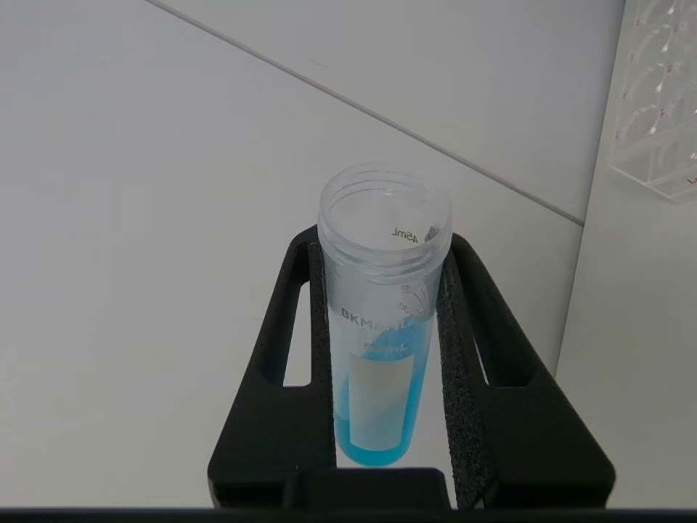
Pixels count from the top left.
depth of the point at 236,208
Use inches. Leave out the unit.
13.5
which one is more distant the point at 624,405 or the point at 70,458
point at 624,405
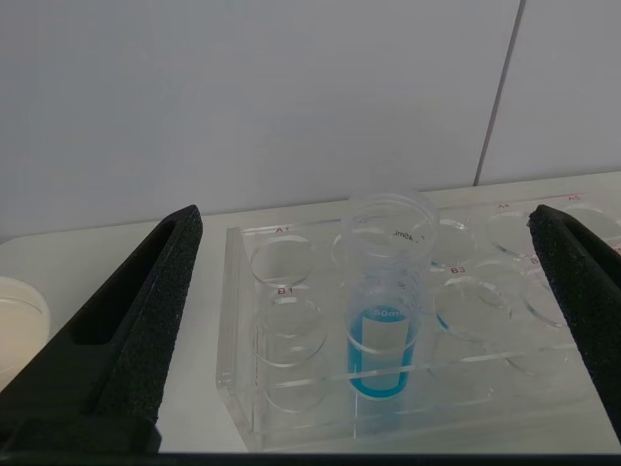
depth of the point at 475,202
Use inches. Leave out the unit.
12.3
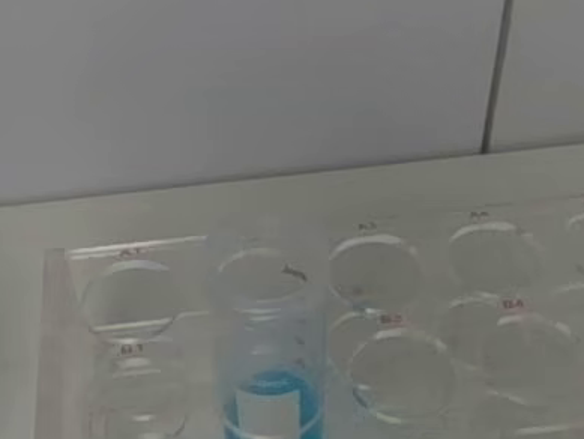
depth of the blue tube at 272,432
Use inches. Leave out the unit.
10.7
